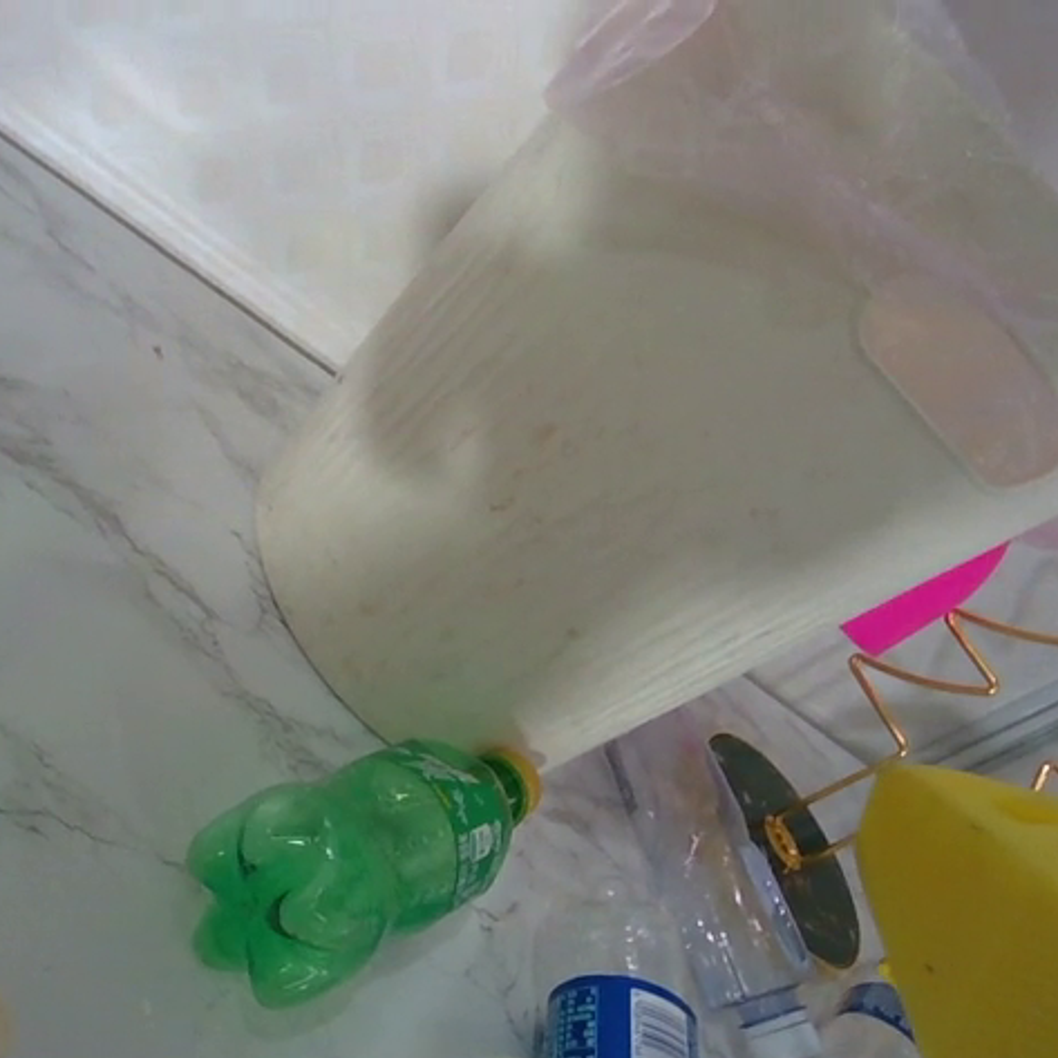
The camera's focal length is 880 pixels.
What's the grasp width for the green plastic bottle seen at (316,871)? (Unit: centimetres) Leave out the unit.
5.3
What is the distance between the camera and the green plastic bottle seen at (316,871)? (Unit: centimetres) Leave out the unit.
25.1
